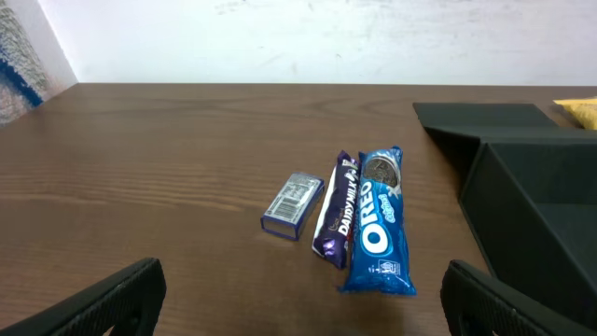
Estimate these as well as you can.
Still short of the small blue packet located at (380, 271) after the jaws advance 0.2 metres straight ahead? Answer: no
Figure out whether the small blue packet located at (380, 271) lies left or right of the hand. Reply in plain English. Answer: From the hand's current position, the small blue packet located at (380, 271) is to the right.
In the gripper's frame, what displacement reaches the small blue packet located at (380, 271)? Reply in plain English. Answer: The hand-frame displacement from the fingertips to the small blue packet located at (380, 271) is 0.062 metres right, 0.101 metres down and 0.104 metres forward.
